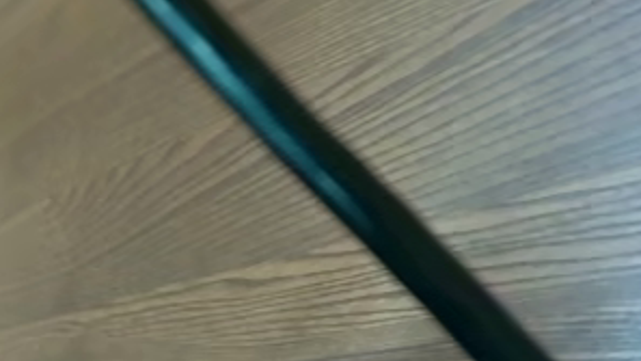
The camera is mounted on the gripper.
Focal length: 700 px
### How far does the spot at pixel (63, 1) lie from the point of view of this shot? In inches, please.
Its depth is about 28.2in.

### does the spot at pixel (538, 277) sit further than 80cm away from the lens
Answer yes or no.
No

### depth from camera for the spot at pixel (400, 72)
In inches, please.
Roughly 19.3in from the viewpoint.

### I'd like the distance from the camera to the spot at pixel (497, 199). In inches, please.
About 17.5in from the camera.

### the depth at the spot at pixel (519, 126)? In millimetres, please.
Depth: 444mm.

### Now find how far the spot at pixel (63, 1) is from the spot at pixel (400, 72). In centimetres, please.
roughly 41.5cm

